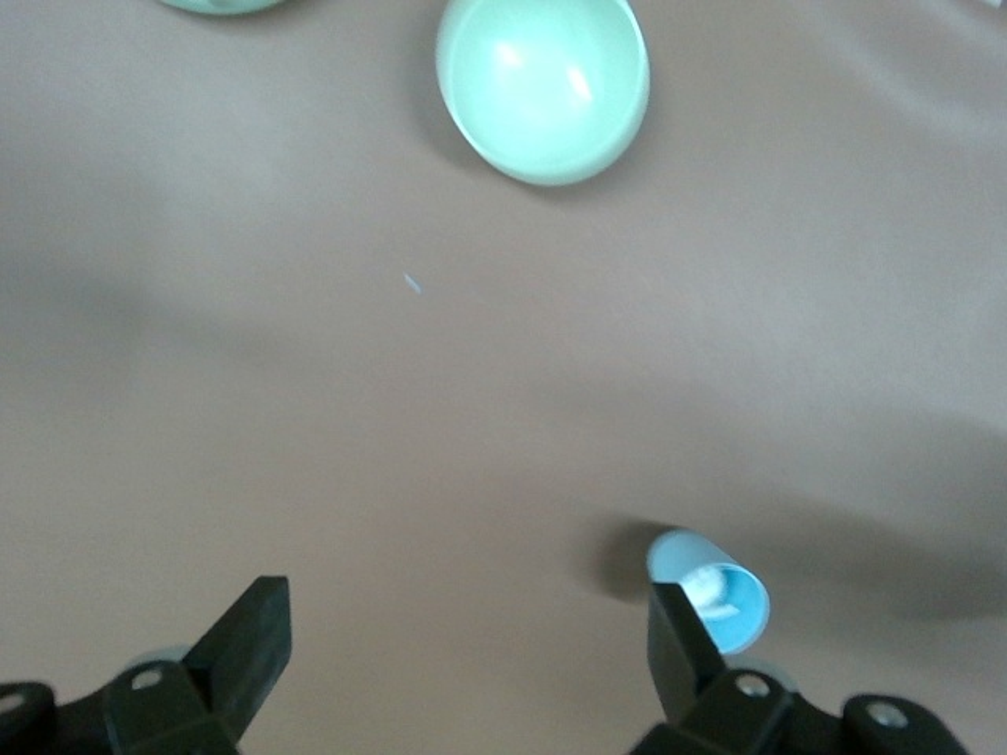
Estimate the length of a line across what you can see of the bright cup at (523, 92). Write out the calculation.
True size ≈ 13.7 cm
Edge pixels: (441, 92), (649, 92)
Size in the image = 649 - 441 = 208 px
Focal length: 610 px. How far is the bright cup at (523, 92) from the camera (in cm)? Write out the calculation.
Depth = focal length × true size / size in the image = 610 × 13.7 / 208 = 40.2 cm
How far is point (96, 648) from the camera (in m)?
0.515
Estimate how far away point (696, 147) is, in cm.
46.4
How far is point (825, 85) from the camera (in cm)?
46.2
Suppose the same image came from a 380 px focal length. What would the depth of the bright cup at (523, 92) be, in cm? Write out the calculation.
Depth = focal length × true size / size in the image = 380 × 13.7 / 208 = 25.0 cm
